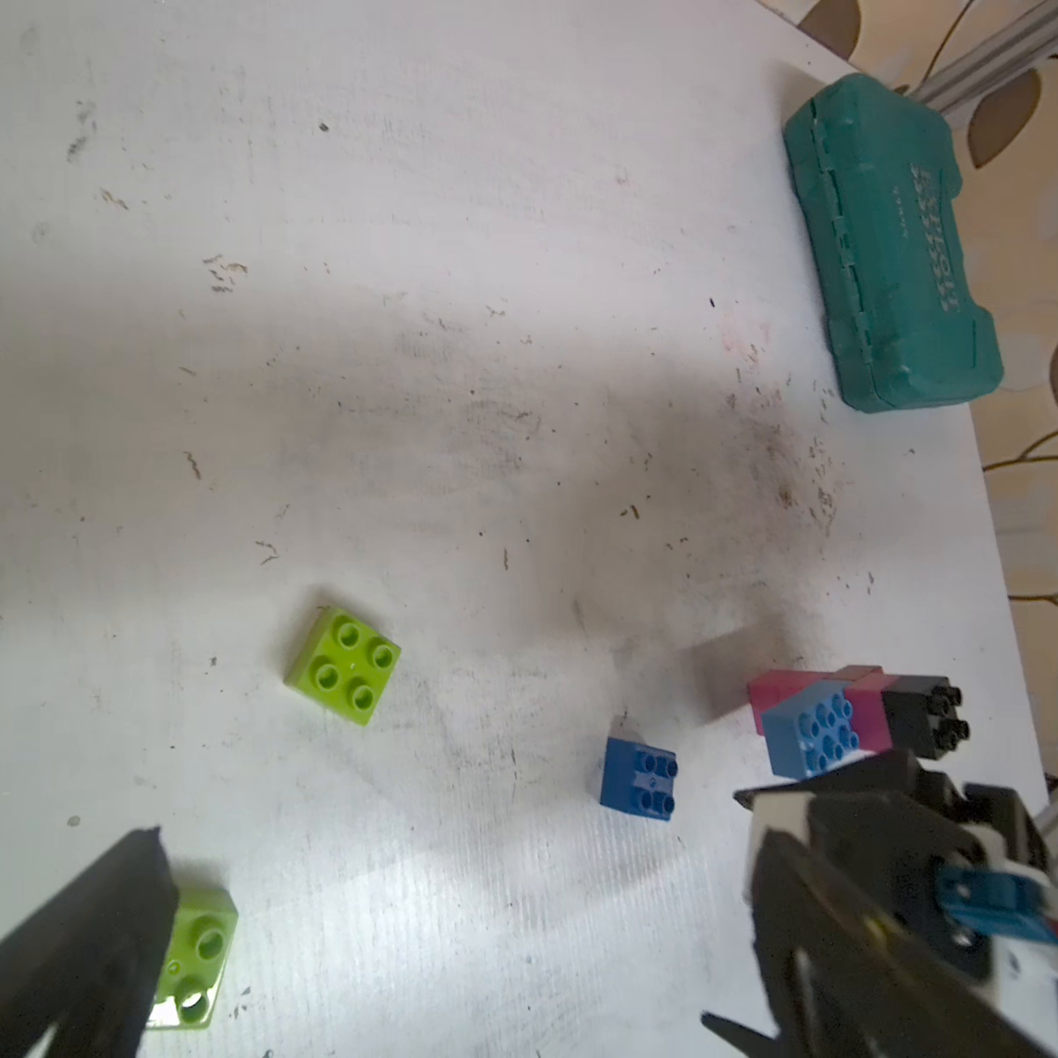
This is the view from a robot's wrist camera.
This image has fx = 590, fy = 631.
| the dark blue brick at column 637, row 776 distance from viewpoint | 11 inches |
